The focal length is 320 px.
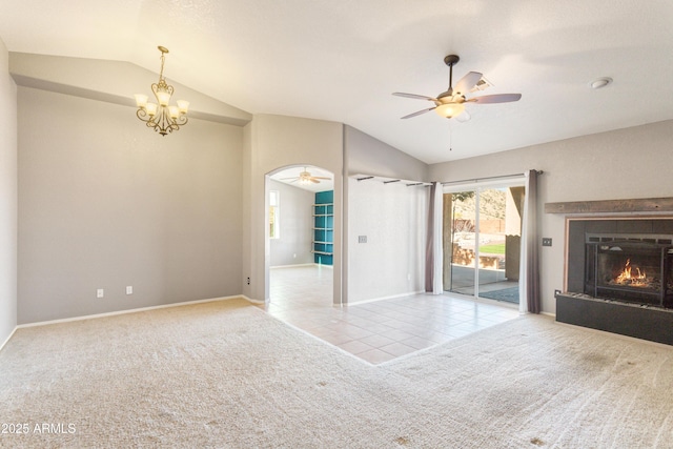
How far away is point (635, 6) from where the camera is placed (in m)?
2.59

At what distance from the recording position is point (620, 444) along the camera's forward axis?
7.14 feet

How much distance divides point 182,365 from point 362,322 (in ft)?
8.35

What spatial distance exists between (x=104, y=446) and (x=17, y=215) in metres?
4.02

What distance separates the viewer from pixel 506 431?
2289 millimetres

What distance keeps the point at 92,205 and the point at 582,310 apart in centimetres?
759

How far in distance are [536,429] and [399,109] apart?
14.1ft

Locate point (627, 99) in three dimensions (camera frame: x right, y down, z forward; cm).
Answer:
(362, -156, 394)

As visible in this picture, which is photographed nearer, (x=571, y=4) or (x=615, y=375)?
(x=571, y=4)

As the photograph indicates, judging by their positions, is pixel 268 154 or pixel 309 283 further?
pixel 309 283

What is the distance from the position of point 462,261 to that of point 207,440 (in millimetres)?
6000

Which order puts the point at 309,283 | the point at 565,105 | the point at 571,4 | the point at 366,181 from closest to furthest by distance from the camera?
the point at 571,4, the point at 565,105, the point at 366,181, the point at 309,283

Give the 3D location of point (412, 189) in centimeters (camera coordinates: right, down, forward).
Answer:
(166, -76, 691)

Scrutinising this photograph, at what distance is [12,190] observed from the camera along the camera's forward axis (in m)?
4.17

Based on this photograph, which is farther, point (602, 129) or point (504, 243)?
point (504, 243)

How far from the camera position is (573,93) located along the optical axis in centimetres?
395

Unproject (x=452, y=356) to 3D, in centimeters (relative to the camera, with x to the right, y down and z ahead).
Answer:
(131, 149, 357)

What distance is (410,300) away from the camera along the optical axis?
637 cm

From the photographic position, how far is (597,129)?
478 cm

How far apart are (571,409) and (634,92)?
3.70 m

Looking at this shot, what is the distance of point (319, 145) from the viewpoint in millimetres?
5785

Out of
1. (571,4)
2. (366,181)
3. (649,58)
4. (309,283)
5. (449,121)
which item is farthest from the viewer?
(309,283)

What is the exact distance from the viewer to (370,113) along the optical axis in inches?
206
